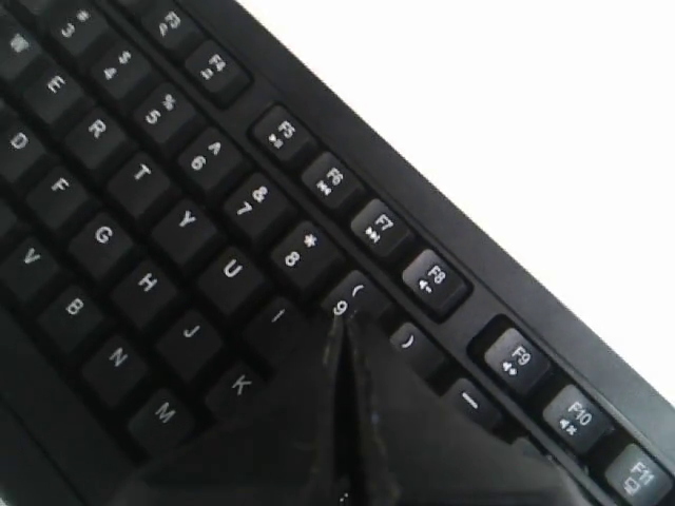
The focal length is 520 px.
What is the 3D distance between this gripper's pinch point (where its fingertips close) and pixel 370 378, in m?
0.037

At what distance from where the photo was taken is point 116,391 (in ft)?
0.449

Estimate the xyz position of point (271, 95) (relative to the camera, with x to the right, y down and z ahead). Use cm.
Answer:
(-1.9, -3.9, 14.9)

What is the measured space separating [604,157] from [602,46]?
0.125ft

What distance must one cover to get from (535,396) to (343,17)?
131 millimetres

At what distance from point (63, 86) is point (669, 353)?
19.4 centimetres

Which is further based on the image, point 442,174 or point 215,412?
point 442,174

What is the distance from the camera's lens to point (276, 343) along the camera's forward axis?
13.6 centimetres

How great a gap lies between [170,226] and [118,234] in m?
0.015

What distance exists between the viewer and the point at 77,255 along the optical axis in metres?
0.144

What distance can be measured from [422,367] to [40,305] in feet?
0.342

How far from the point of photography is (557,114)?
0.559ft

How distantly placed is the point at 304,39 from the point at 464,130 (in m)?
0.061

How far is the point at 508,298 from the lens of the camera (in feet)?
0.445

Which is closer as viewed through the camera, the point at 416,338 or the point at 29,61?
the point at 416,338

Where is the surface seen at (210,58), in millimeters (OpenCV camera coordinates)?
(-36, -50, 149)

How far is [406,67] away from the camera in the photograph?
17.3 cm

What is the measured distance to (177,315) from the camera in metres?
0.140

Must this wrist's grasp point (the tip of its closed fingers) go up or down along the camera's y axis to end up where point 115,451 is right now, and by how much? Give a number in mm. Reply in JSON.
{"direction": "down", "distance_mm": 23}

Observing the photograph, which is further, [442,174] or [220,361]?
[442,174]

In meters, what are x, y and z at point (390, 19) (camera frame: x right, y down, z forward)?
(0.018, -0.071, 0.175)

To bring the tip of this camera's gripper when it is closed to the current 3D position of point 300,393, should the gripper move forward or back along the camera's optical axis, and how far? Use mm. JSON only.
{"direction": "back", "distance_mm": 41}

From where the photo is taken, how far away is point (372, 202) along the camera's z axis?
13.9cm

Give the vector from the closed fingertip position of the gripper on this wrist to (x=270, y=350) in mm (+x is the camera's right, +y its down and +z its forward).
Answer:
(-19, -3, 16)

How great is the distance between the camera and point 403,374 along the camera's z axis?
8.7cm
